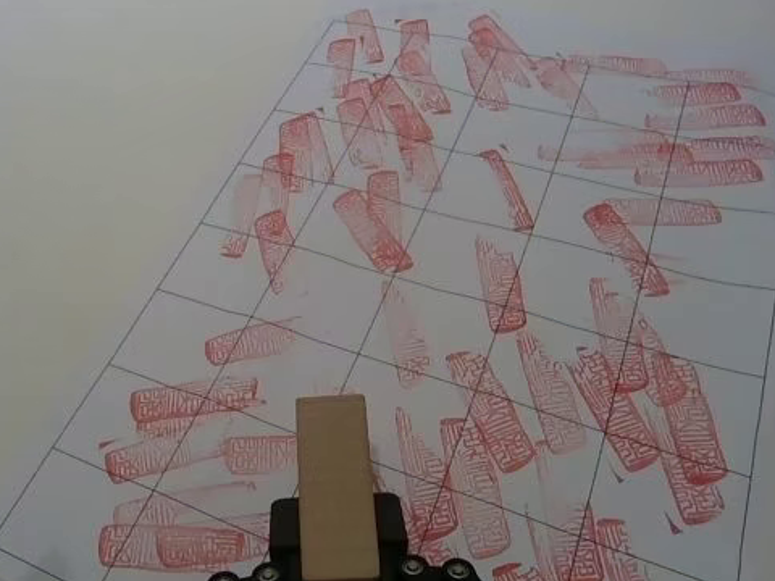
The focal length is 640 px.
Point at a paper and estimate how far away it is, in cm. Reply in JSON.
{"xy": [499, 234], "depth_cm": 22.4}
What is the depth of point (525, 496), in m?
0.181
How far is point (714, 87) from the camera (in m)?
0.247
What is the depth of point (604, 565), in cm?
17.0
